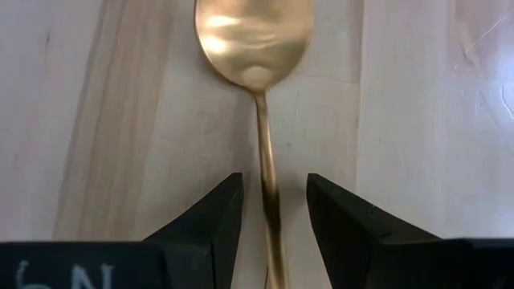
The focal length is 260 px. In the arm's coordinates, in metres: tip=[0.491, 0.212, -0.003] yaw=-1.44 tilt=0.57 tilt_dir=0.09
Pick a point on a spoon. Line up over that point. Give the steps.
Spoon: pixel (254, 32)
Spot straight below the gripper: (280, 186)
Error right in the image ~ -0.011 m
Error up in the image ~ 0.059 m
Image right, in the arm's axes = (cos(yaw), sin(yaw)) = (cos(-1.44), sin(-1.44)) = (0.130, -0.991)
Image up, in the arm's axes = (-sin(yaw), cos(yaw)) = (0.991, 0.130)
Move = error right * image right + error up * image up = -0.011 * (0.130, -0.991) + 0.059 * (0.991, 0.130) = (0.057, 0.019) m
New position = tip + move = (0.491, 0.212) + (0.057, 0.019) = (0.548, 0.231) m
Distance to move = sqrt(0.057**2 + 0.019**2) = 0.060 m
Lined up already (within 0.02 m)? 0.060 >= 0.02, so no
